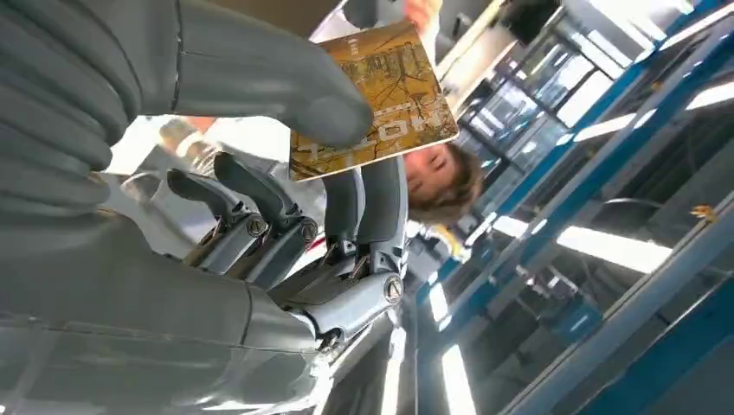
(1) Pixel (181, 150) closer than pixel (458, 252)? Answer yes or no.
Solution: yes
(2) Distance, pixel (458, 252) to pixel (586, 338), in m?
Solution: The distance is about 0.89 m.
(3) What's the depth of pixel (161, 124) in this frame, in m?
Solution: It's 0.61 m away.
